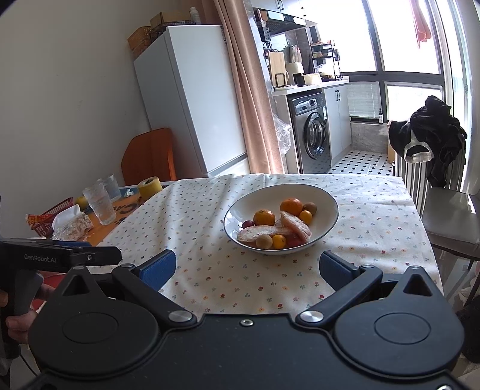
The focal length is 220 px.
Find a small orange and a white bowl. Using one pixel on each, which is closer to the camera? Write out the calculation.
Small orange: at (290, 205), depth ~ 40.8 cm
White bowl: at (269, 198), depth ~ 47.5 cm
Depths: 40.8 < 47.5
Answer: small orange
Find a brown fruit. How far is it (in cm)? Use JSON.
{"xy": [310, 206], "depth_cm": 40.8}
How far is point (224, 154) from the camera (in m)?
1.303
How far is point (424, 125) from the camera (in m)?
0.804
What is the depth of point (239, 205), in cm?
46.0
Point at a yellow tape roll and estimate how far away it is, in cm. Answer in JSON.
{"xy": [149, 187], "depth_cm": 68.5}
